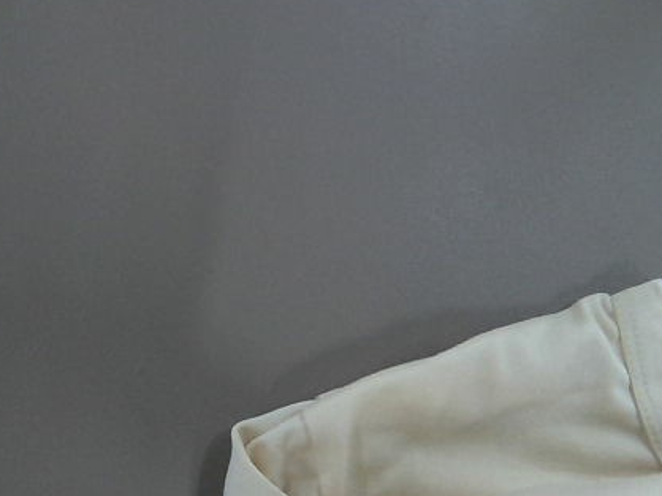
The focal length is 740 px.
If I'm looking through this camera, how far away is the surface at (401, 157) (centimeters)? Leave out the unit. 25.4
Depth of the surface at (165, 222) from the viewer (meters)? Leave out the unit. 0.228
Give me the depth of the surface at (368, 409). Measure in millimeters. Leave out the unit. 229
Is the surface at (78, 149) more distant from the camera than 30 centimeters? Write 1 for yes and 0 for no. 0
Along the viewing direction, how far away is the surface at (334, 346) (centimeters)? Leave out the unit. 23.5
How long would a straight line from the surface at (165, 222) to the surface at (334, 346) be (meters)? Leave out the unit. 0.066
